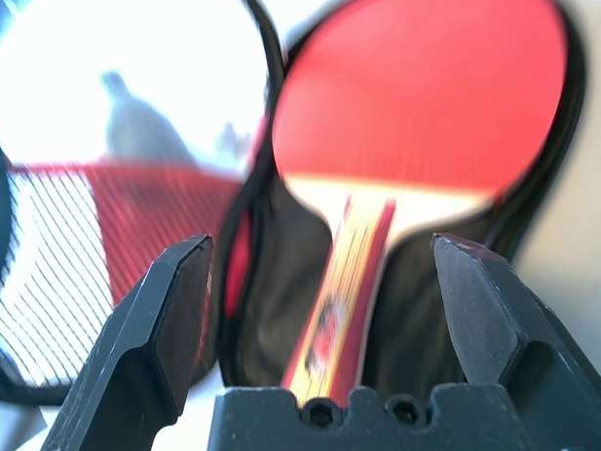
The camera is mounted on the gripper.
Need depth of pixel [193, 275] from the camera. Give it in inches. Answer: 4.1 in.
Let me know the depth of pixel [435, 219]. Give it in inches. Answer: 7.1 in.
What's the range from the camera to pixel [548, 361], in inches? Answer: 3.0 in.
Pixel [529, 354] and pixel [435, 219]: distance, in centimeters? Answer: 10.6 cm.
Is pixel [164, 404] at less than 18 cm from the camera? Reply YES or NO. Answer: YES.
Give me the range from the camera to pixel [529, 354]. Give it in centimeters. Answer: 7.9 cm.
